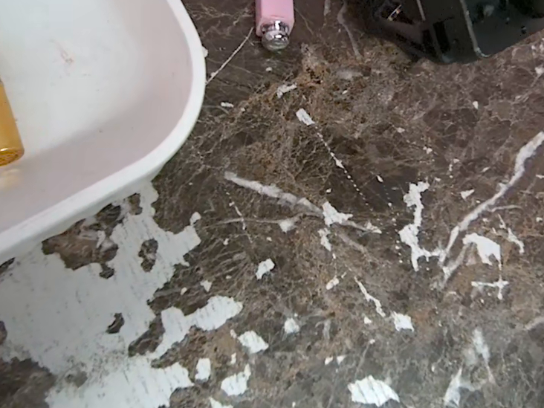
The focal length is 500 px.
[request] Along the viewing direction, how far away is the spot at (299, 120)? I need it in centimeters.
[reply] The camera is 29.0 cm from the spot at (299, 120).
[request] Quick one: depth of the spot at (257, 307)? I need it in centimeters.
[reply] Its depth is about 26.2 cm.
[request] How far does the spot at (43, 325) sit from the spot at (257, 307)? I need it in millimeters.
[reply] Just about 97 mm.
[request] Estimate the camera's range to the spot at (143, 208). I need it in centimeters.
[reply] Roughly 26.1 cm from the viewpoint.
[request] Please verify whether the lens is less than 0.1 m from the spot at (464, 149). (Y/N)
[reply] N
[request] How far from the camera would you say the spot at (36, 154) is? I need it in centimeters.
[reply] Around 25.3 cm.
